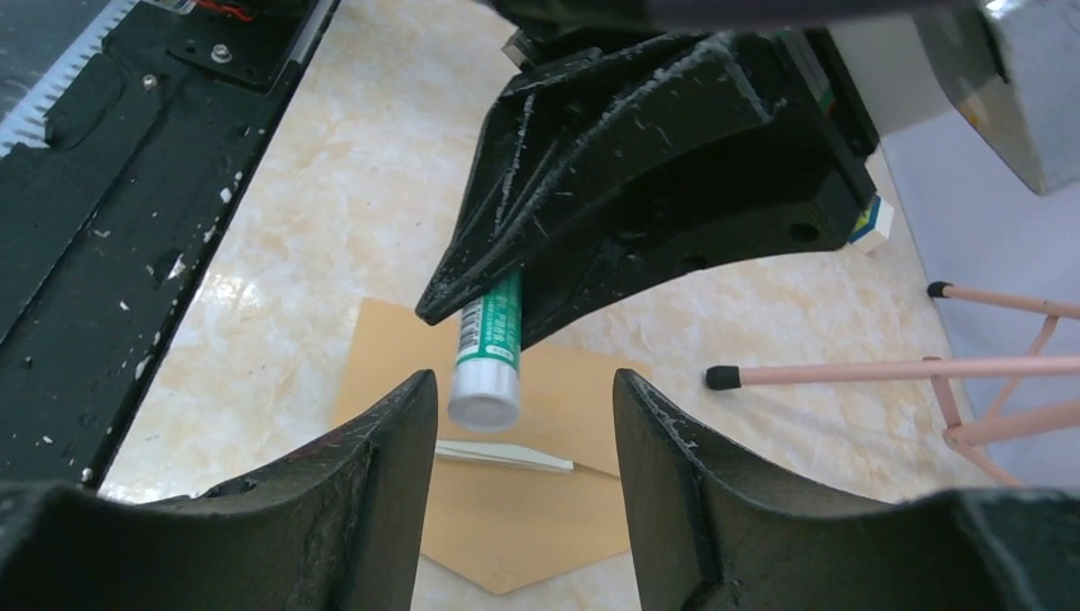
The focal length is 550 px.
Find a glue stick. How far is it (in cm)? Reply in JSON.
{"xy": [485, 395], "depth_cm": 14.5}
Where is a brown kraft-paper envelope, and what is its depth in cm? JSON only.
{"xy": [522, 525], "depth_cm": 33.5}
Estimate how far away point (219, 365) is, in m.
0.314
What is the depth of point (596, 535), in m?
0.350
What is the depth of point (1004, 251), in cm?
60.9
